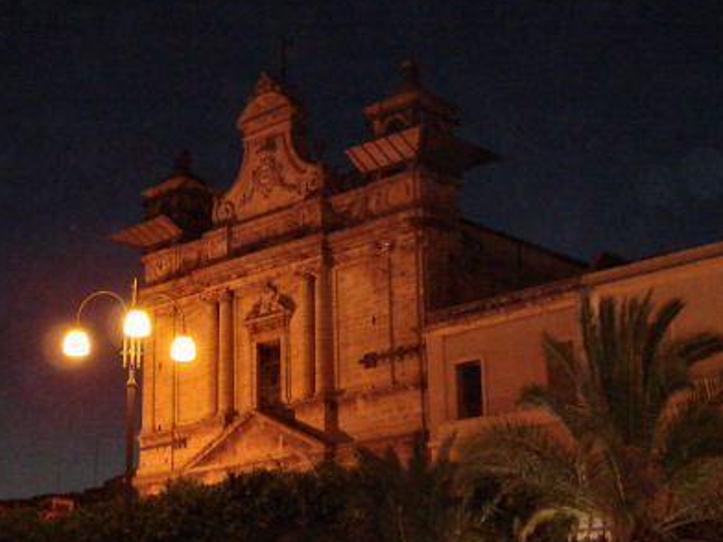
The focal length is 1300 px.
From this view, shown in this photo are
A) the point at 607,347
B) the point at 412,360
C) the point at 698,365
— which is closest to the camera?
the point at 607,347

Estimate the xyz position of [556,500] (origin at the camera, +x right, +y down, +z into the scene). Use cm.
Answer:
(291, 344, 1948)

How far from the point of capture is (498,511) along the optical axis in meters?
25.4

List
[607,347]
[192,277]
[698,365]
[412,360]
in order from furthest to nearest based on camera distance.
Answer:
1. [192,277]
2. [412,360]
3. [698,365]
4. [607,347]

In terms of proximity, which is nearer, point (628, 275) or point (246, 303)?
point (628, 275)

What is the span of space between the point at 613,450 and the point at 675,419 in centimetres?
103

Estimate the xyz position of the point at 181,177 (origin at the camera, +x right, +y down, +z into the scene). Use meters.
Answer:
(-6.41, -3.32, 46.18)

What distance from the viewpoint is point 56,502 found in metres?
58.0

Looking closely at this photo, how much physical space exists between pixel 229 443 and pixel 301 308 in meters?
4.73

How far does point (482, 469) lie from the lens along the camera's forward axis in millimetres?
20042

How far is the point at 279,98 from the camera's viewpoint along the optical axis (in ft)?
139

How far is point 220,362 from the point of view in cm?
4209

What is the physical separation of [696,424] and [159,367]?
94.8 feet

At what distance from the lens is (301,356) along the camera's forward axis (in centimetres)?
3957

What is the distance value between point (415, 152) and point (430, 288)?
4149 mm

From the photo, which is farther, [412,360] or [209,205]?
[209,205]

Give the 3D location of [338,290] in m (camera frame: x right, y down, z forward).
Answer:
(-0.70, 0.59, 39.37)

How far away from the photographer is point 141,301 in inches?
1777

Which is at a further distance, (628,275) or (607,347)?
(628,275)

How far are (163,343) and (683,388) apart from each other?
28.5m

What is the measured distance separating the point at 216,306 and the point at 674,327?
17.1m

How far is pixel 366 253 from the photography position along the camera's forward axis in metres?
38.8

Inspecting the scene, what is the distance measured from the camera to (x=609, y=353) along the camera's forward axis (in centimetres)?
1870
